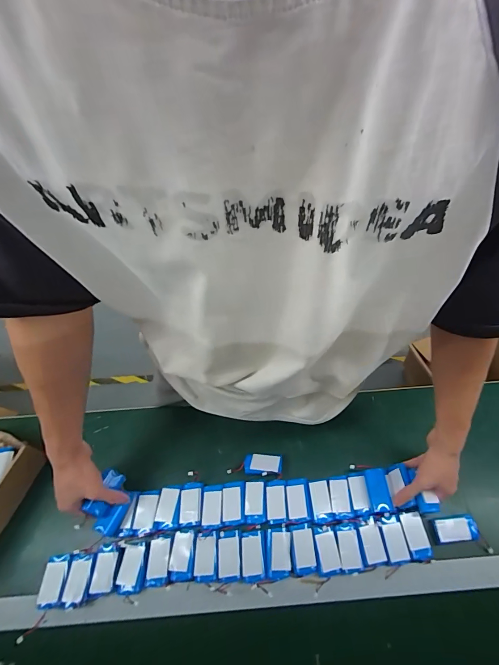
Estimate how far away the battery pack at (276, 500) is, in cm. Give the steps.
Edges: (275, 481), (277, 525)
Physical size ≈ 7.5 cm
Size in the image = √((277 - 275)² + (525 - 481)²) = 44 px
Focal length ≈ 330 px
Depth = focal length · physical size / size in the image = 330 · 7.5 / 44 = 56.2 cm
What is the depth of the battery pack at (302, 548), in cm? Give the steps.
Edges: (300, 526), (306, 575)
Physical size ≈ 8.0 cm
Size in the image = √((306 - 300)² + (575 - 526)²) = 49 px
Depth = focal length · physical size / size in the image = 330 · 8.0 / 49 = 53.9 cm
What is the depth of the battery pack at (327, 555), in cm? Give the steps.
Edges: (324, 526), (330, 576)
Physical size ≈ 7.9 cm
Size in the image = √((330 - 324)² + (576 - 526)²) = 50 px
Depth = focal length · physical size / size in the image = 330 · 7.9 / 50 = 52.1 cm
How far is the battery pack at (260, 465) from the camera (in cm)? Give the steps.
Edges: (243, 464), (282, 465)
Physical size ≈ 7.0 cm
Size in the image = √((282 - 243)² + (465 - 464)²) = 39 px
Depth = focal length · physical size / size in the image = 330 · 7.0 / 39 = 59.2 cm
